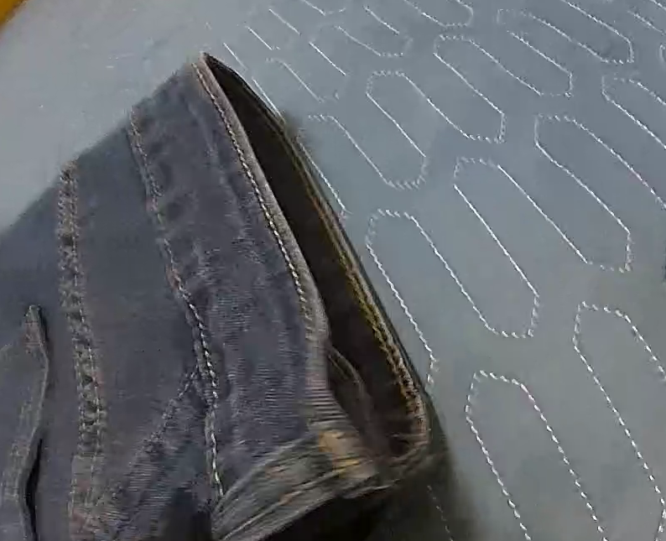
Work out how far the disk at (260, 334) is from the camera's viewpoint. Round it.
not in frame
Camera distance of the jeans at (113, 342)? Round it.
around 18 centimeters
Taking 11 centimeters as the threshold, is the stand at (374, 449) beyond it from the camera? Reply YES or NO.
not in frame
